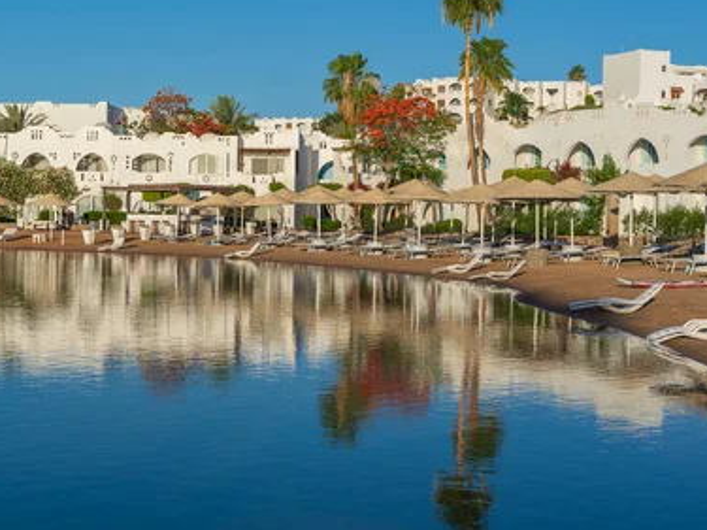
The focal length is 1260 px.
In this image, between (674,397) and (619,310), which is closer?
(674,397)

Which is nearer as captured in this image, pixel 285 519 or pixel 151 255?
pixel 285 519

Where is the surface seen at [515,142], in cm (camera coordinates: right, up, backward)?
(775, 588, -6103)

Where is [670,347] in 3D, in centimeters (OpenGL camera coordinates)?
(475, -124, -1935)

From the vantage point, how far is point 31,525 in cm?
902

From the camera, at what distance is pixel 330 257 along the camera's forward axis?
44.1 meters

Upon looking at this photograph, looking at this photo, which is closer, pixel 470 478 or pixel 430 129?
pixel 470 478

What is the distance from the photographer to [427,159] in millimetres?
62492

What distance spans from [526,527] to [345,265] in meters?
32.1

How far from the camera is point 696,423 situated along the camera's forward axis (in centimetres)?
1335

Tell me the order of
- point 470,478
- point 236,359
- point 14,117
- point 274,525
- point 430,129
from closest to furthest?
1. point 274,525
2. point 470,478
3. point 236,359
4. point 430,129
5. point 14,117

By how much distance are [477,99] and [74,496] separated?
159 feet

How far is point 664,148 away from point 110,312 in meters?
35.6

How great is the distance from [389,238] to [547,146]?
1243cm

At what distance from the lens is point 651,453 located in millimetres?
11925

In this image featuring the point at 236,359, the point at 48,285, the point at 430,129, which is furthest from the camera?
the point at 430,129

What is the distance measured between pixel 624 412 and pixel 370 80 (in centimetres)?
5353

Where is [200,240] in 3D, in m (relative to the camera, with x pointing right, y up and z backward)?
(-6.52, 1.05, -53.61)

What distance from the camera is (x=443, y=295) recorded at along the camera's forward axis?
29893mm

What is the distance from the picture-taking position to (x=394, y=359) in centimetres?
1795

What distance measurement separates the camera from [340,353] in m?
18.6

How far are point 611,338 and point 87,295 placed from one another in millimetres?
12431

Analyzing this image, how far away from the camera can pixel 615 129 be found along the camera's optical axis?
5636 centimetres
